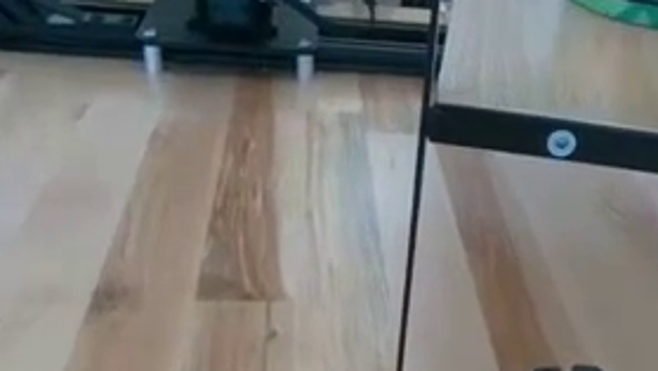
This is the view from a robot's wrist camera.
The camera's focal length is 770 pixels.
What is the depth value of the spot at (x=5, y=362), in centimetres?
Roughly 32.7 centimetres from the viewpoint.

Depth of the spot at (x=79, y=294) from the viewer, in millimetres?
Roughly 367 millimetres from the viewpoint.

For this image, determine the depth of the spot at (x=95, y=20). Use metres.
0.612 metres from the camera.

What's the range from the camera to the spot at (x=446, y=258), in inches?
Estimated at 15.7 inches.

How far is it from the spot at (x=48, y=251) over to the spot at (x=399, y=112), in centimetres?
It's about 25.8 centimetres.

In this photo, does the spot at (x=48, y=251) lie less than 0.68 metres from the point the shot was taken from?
yes

